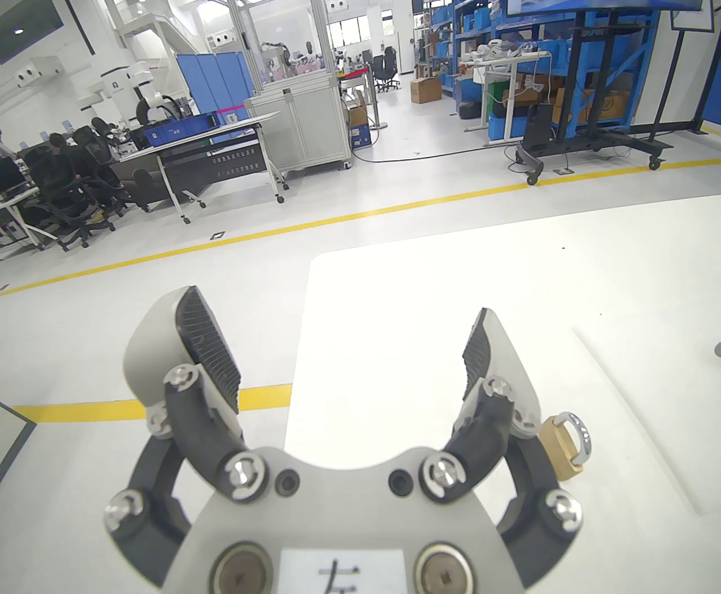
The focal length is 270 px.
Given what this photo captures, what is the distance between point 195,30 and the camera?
401.1 cm

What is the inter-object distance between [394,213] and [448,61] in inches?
182.78

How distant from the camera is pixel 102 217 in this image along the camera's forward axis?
3.13 metres

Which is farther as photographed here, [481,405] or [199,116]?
[199,116]

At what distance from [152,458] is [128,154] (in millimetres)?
3958

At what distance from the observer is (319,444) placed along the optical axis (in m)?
0.28

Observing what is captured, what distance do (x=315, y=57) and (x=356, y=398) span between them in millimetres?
3501

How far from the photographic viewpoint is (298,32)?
8.842 feet

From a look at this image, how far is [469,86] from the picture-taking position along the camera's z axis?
11.875ft

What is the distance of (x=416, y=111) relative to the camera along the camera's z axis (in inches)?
173.02

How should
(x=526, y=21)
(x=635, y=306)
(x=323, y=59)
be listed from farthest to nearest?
(x=323, y=59), (x=526, y=21), (x=635, y=306)

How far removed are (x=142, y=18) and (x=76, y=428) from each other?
18.009ft

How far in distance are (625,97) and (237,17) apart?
12.007 ft

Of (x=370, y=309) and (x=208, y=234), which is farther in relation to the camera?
(x=208, y=234)

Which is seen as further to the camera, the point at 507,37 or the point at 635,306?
the point at 507,37

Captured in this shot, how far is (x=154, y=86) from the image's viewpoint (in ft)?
8.70

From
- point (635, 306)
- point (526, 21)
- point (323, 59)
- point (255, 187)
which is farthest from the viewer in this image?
point (255, 187)

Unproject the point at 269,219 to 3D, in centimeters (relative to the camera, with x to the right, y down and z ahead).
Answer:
(-71.9, -70.5, 239.1)

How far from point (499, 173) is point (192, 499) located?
2.83m

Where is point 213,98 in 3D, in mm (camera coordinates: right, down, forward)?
(-1868, -2731, 3528)

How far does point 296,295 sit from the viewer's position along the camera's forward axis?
155.4cm

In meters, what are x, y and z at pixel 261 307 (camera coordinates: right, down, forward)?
(-0.503, 0.057, 1.530)

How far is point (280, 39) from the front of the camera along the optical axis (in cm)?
273.6
